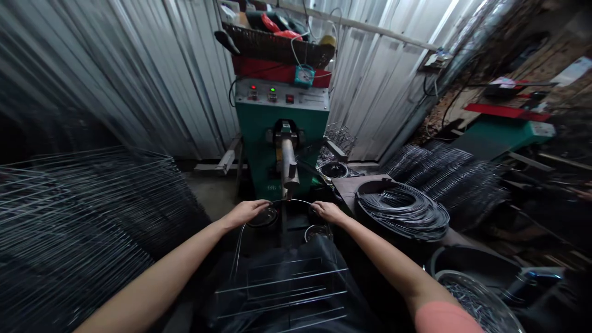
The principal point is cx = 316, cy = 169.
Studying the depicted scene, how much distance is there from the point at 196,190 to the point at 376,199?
1523 mm

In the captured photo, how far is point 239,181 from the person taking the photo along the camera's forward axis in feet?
3.359

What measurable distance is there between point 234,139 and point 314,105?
38.9 centimetres

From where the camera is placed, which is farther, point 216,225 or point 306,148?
point 306,148

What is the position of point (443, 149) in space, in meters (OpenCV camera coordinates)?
(1.202, -0.251, 1.385)

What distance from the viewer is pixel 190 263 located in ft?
0.840

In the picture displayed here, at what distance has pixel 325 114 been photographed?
0.613m

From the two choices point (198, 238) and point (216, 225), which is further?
point (216, 225)

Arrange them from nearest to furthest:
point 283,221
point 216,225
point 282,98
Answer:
point 216,225 → point 282,98 → point 283,221

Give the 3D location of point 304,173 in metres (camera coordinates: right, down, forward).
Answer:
(-0.074, 0.032, 0.902)

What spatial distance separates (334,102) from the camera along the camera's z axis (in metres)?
1.164

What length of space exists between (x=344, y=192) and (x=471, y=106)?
61.03 inches

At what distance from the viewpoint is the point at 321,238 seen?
0.534 m

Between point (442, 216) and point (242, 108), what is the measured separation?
3.221 feet

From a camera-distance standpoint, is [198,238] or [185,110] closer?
[198,238]

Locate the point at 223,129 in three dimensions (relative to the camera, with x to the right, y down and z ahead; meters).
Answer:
(-0.754, -0.432, 1.189)

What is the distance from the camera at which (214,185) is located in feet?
4.368

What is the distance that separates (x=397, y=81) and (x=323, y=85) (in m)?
0.927

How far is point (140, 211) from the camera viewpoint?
1.491 ft

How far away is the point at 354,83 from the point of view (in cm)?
106.7

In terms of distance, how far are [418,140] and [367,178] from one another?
4.779 ft

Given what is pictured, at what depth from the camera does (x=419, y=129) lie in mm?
1863

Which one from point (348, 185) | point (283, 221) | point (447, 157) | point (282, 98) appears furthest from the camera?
point (447, 157)
